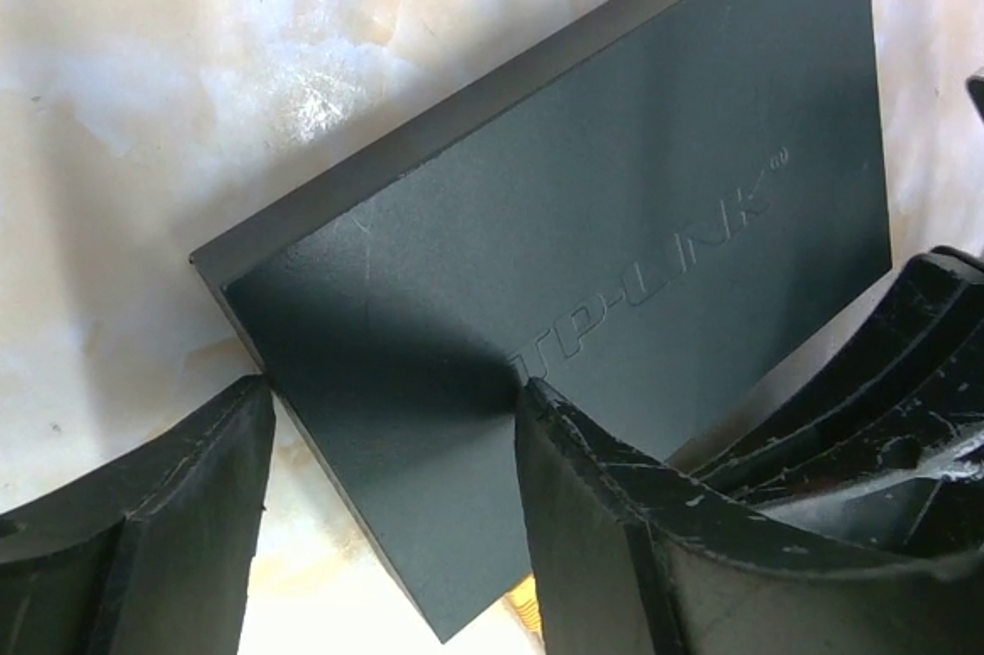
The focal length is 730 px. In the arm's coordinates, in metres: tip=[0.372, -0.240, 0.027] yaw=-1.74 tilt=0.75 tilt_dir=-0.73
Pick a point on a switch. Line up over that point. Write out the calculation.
Switch: pixel (603, 285)
Spot straight below the gripper: (384, 396)
Error right in the image ≈ 0.045 m
Error up in the image ≈ 0.021 m
Image right, in the arm's axes = (cos(yaw), sin(yaw)) = (cos(-1.74), sin(-1.74)) = (-0.168, -0.986)
Image up, in the arm's axes = (-sin(yaw), cos(yaw)) = (0.986, -0.168)
Move = error right × image right + error up × image up = 0.045 × (-0.168, -0.986) + 0.021 × (0.986, -0.168) = (0.013, -0.048) m
Target = tip + move = (0.372, -0.240) + (0.013, -0.048) = (0.385, -0.288) m
Length of the move = √(0.013² + (-0.048)²) = 0.050 m
Lined up already (within 0.02 m)? 0.050 ≥ 0.02, so no
